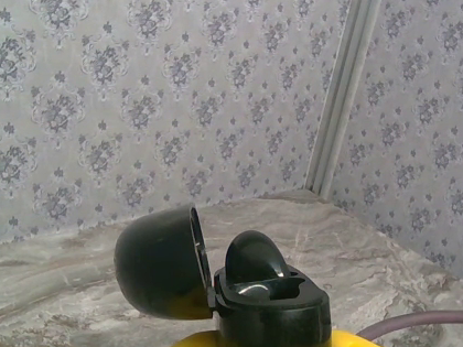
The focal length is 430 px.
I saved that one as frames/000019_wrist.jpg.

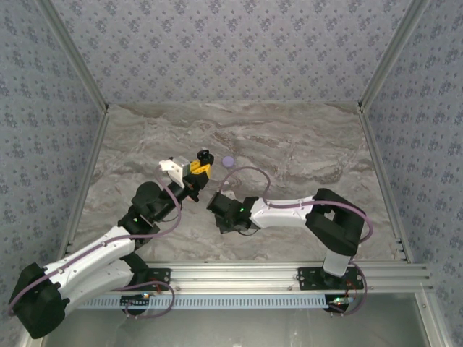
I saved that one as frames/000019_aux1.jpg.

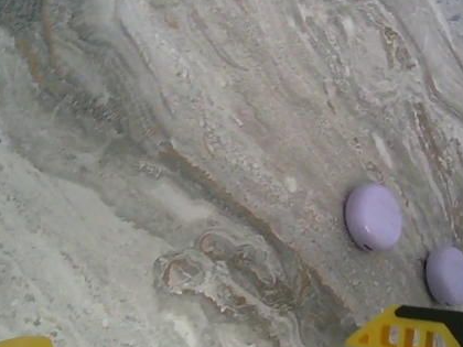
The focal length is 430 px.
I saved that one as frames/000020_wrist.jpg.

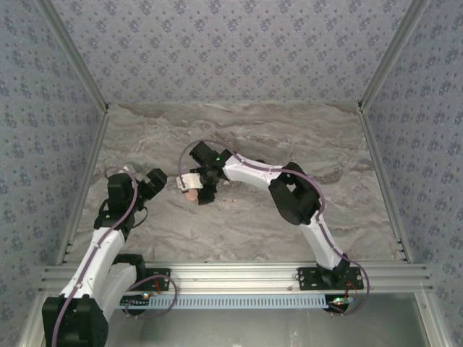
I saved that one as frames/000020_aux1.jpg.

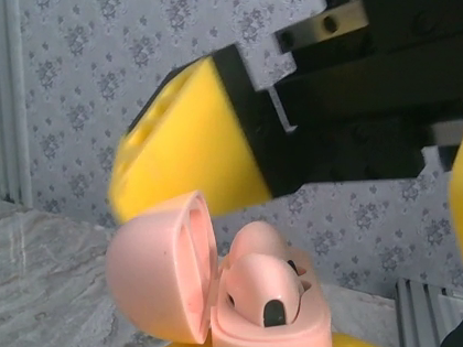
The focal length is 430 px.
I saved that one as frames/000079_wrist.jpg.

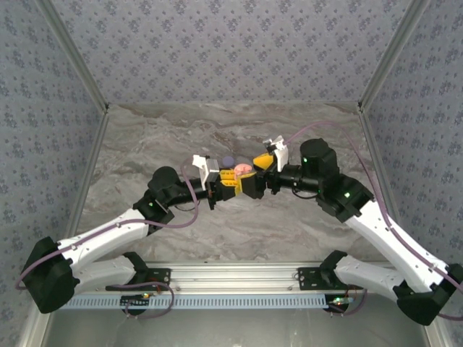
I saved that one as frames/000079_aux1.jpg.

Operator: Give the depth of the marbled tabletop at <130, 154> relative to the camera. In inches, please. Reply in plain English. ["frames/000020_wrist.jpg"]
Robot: That's 8.7 inches.
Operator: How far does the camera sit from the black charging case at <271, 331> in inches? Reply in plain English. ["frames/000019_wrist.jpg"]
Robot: The camera is 2.7 inches from the black charging case at <271, 331>.
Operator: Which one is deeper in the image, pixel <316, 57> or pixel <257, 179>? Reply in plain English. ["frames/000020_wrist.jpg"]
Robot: Looks like pixel <316, 57>.
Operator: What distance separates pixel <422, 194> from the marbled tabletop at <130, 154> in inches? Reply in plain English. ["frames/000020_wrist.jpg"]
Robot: Somewhere around 10.4 inches.
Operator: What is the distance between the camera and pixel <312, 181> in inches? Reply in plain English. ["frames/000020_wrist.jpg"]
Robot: Estimated at 11.5 inches.
